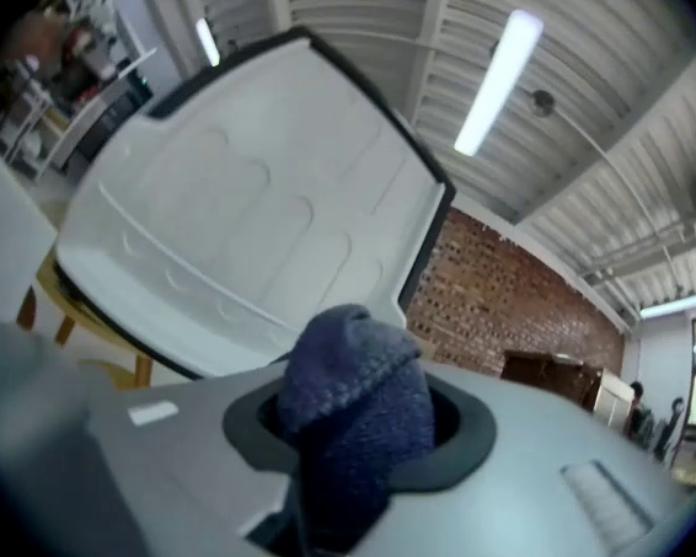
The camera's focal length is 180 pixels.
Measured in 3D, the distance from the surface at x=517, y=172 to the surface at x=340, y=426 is 247 centimeters.
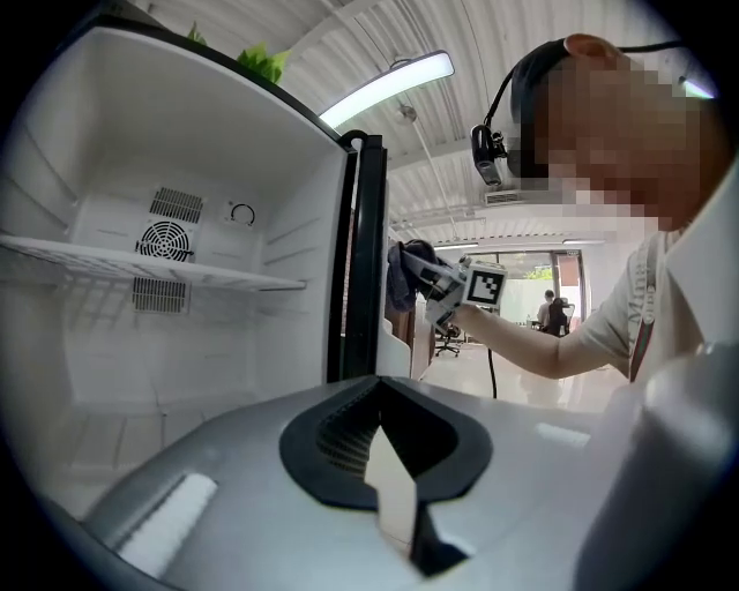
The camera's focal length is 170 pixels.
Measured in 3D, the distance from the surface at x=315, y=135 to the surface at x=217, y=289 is 29 centimeters.
